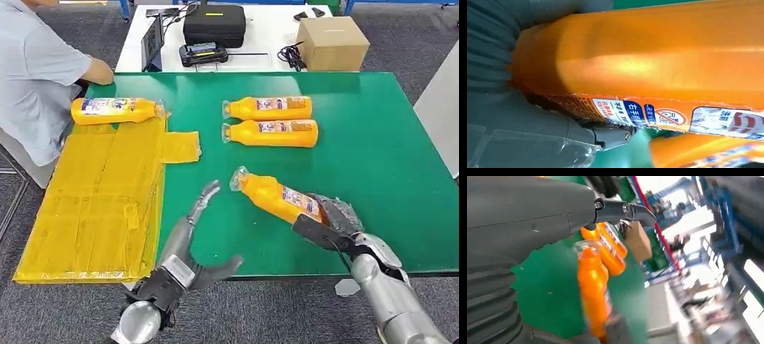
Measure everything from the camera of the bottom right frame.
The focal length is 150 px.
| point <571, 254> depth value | 487 mm |
